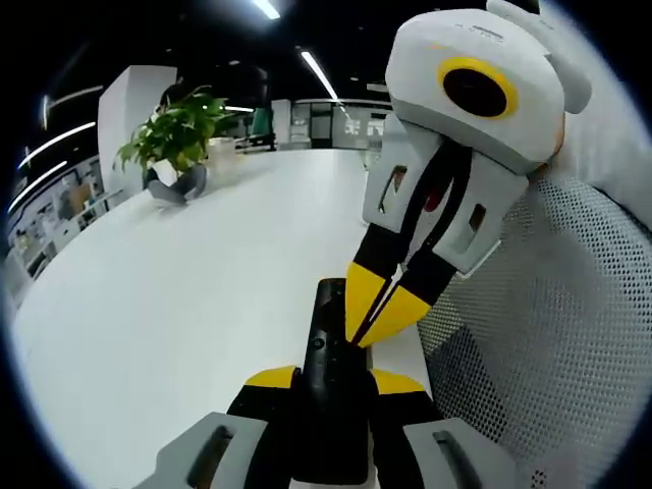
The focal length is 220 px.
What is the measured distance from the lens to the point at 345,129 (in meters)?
4.50

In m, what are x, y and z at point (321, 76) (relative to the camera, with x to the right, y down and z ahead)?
(-0.342, -3.821, 3.220)

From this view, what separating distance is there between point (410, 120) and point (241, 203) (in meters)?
0.38

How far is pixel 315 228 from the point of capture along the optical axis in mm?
291

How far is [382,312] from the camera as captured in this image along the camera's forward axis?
4.19 inches

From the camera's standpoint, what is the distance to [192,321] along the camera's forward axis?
15.0 centimetres

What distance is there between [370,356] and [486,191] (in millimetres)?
123

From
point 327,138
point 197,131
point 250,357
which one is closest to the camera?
point 250,357

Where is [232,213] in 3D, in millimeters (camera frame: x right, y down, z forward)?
(-186, -86, 343)

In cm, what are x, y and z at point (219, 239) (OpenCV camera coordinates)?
(-16.3, -3.0, 26.4)

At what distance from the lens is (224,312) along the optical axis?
0.16 meters

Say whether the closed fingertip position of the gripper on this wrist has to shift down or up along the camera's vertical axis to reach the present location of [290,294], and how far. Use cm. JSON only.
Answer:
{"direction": "up", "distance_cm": 2.1}

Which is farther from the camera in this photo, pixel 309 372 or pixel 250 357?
pixel 250 357

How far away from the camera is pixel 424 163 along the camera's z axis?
0.298 ft

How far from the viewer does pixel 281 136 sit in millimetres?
4527

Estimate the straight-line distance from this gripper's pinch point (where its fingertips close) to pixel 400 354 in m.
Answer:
0.05

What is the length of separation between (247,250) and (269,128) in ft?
5.23

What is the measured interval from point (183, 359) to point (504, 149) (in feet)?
0.76

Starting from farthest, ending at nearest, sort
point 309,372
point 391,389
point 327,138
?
point 327,138 > point 309,372 > point 391,389

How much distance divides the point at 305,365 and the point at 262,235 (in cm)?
20.5

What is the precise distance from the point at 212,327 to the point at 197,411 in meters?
0.07

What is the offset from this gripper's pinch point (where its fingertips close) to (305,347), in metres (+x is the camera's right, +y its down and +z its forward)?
(-0.020, 0.009, 0.016)

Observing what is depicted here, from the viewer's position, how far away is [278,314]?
0.17 metres

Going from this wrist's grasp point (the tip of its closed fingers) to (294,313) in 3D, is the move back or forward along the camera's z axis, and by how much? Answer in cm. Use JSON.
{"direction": "forward", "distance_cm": 4.2}

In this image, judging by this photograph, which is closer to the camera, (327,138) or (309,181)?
(309,181)

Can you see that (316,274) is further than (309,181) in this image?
No

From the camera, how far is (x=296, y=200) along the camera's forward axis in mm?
390
